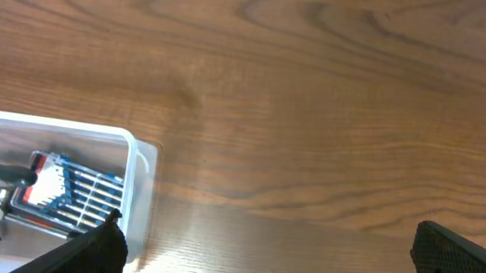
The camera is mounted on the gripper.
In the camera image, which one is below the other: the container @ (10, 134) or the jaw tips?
In the camera image, the jaw tips are below the container @ (10, 134).
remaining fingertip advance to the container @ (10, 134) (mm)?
Around 275 millimeters forward.
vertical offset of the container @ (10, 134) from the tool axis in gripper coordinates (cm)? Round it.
Move 9 centimeters down.
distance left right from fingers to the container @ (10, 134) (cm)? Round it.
That's 33 centimeters left.
